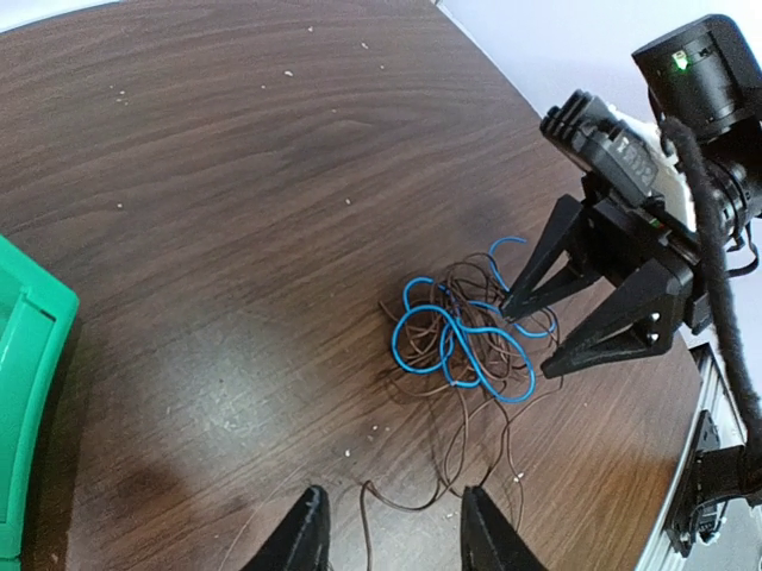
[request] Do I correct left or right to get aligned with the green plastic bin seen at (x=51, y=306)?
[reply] That's left.
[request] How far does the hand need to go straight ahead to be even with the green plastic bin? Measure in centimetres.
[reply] Roughly 5.0cm.
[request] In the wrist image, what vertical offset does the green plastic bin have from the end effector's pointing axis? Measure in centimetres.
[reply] Move 3.1cm up.
